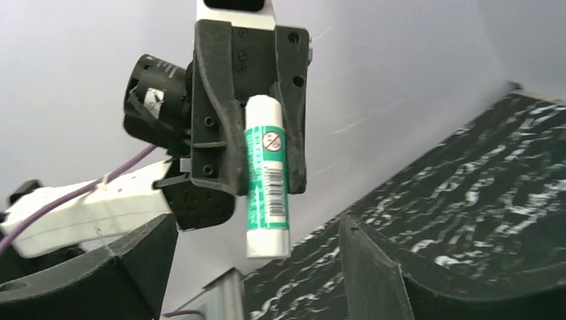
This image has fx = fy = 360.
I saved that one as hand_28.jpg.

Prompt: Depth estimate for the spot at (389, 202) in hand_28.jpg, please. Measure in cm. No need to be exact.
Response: The depth is 72 cm.

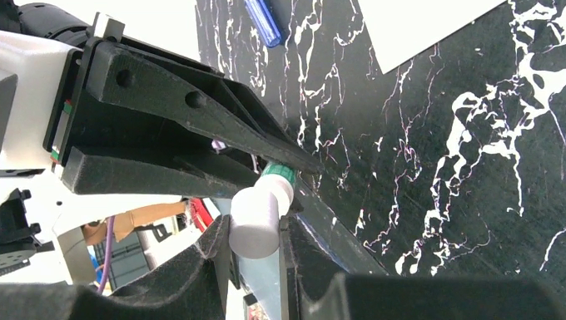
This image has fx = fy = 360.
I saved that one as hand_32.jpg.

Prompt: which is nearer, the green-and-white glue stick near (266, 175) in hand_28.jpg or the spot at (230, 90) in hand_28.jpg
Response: The nearer one is the green-and-white glue stick near (266, 175) in hand_28.jpg.

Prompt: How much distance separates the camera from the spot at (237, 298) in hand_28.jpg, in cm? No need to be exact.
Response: I'd say 76 cm.

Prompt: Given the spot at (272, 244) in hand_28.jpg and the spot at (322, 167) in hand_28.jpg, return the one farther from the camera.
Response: Probably the spot at (322, 167) in hand_28.jpg.

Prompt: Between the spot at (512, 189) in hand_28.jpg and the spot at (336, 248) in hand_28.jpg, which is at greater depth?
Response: The spot at (336, 248) in hand_28.jpg is further away.

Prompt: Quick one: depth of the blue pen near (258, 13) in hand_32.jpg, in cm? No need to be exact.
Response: Depth: 45 cm.

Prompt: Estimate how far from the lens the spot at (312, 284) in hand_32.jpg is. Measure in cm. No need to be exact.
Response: That's 7 cm.

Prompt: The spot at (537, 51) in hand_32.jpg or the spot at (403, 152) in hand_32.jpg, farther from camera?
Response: The spot at (403, 152) in hand_32.jpg is more distant.

